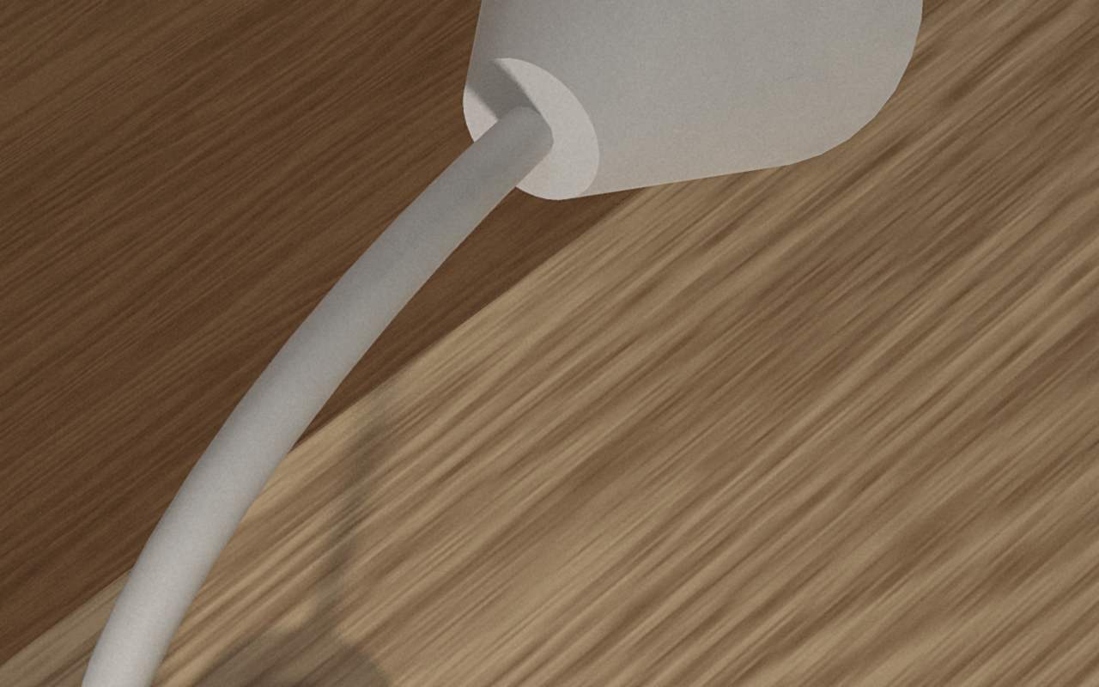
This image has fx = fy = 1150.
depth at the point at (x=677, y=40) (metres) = 0.274
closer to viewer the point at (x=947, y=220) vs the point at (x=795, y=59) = point at (x=795, y=59)
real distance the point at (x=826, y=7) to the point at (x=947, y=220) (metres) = 0.436
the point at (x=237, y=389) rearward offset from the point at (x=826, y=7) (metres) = 1.104
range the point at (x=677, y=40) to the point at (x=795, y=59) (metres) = 0.037
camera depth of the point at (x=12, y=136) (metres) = 1.486
